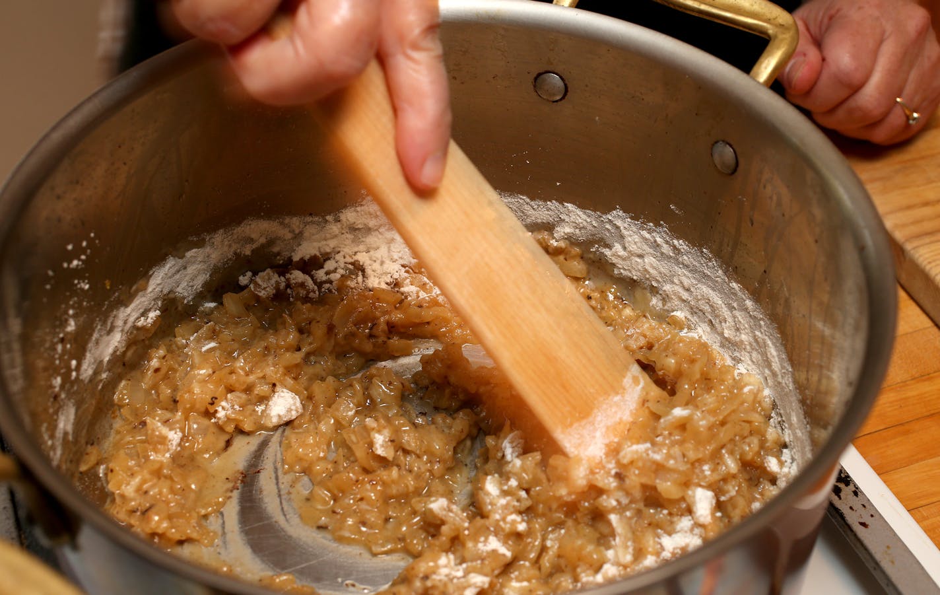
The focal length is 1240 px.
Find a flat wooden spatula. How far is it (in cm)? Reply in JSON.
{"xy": [494, 280], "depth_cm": 47.7}
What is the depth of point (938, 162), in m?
0.600
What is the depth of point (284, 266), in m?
0.592
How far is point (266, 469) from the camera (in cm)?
53.9
